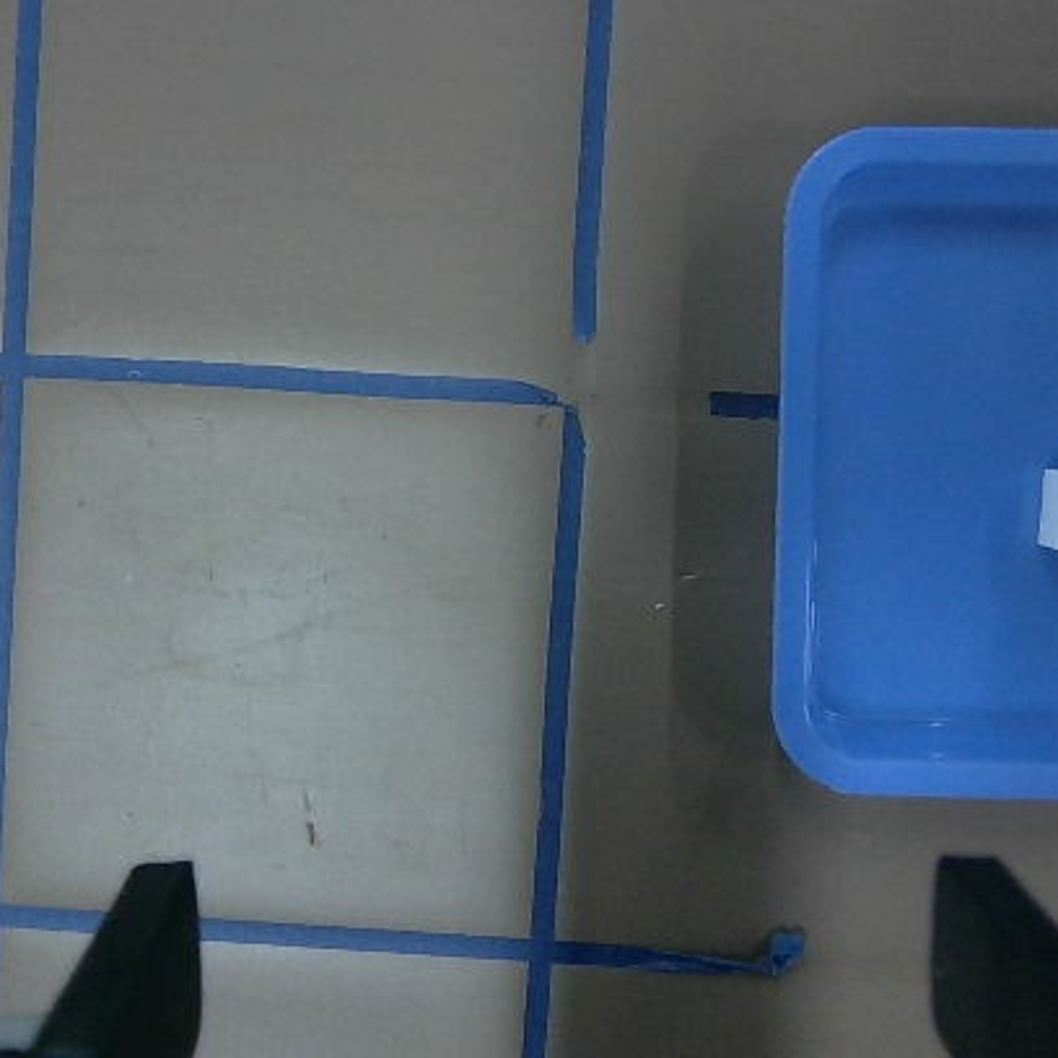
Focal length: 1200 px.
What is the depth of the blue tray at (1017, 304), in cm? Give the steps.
Physical size ≈ 26.4 cm
Edge pixels: (1036, 795), (1045, 134)
Size in pixels = sqrt((1045 - 1036)^2 + (795 - 134)^2) = 661 px
Depth = focal length * physical size / size in pixels = 1200 * 26.4 / 661 = 47.9 cm
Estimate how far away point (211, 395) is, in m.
0.517
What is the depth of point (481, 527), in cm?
51.6
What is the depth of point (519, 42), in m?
0.508
